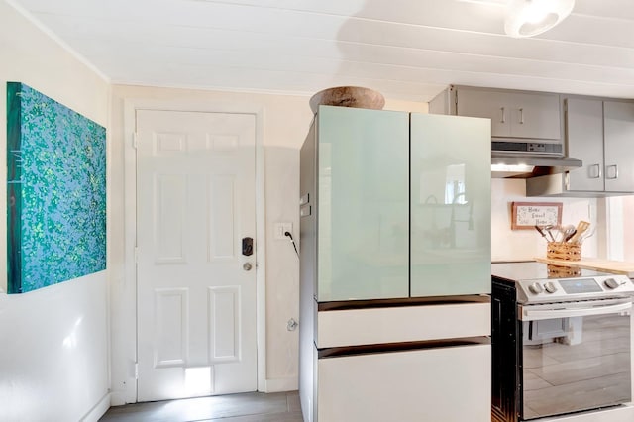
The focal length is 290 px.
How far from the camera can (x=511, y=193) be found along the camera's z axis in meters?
2.46

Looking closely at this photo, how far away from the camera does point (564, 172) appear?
85.8 inches

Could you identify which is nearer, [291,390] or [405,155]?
[405,155]

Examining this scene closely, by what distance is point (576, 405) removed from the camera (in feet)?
5.58

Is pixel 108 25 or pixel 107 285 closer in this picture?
pixel 108 25

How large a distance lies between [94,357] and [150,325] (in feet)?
1.06

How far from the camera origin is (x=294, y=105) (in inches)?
85.0

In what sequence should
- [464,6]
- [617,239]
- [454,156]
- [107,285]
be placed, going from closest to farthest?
[464,6], [454,156], [107,285], [617,239]

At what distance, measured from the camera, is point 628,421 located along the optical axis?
1.77 metres

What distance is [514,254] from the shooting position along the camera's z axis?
2451mm

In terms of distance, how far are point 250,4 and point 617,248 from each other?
11.2 feet

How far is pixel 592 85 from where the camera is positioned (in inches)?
79.8

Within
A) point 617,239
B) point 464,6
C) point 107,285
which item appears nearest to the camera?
point 464,6

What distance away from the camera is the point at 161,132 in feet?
6.54

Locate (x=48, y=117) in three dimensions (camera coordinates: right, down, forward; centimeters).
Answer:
(-130, -45, 140)

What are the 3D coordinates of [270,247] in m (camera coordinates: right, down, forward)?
(-0.34, 0.26, 2.12)

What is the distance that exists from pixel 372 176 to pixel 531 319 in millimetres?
1214

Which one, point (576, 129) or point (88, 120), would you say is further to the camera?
point (576, 129)

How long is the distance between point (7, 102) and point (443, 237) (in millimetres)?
2046

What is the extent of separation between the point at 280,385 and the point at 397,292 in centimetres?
126

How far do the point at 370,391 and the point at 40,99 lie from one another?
6.79ft

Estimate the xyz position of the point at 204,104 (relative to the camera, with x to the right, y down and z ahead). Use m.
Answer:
(-0.79, -0.75, 2.03)

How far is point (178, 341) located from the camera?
199 centimetres
